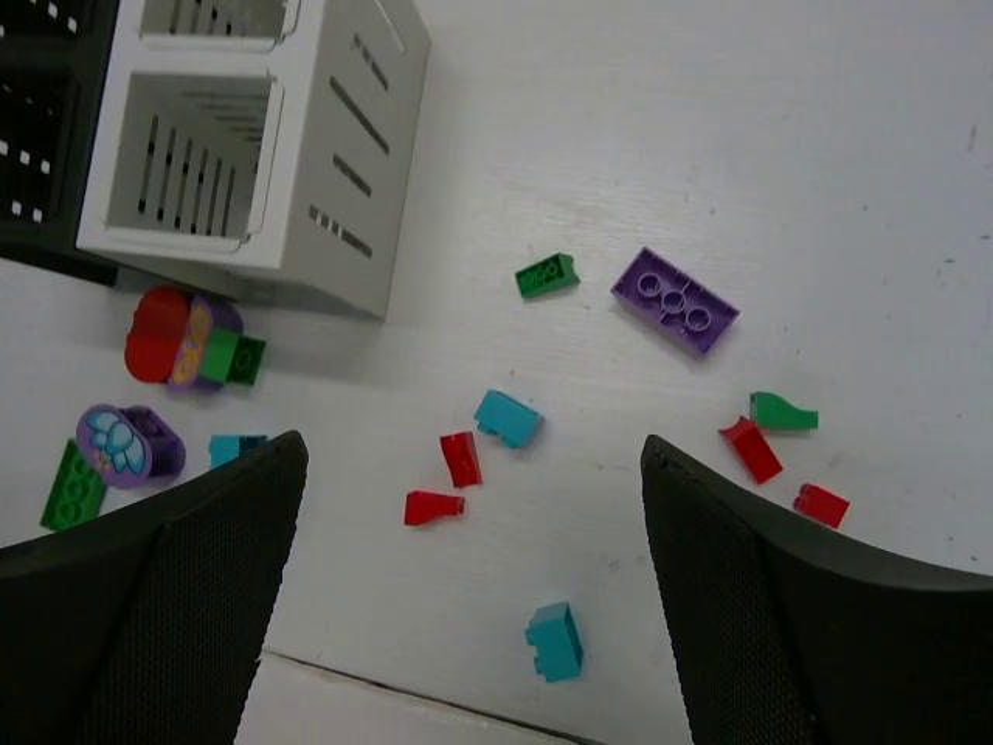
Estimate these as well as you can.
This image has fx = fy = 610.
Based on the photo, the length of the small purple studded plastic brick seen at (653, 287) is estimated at 0.06 m.
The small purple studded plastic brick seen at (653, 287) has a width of 0.03 m.
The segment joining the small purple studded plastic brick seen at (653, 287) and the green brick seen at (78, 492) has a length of 0.41 m.
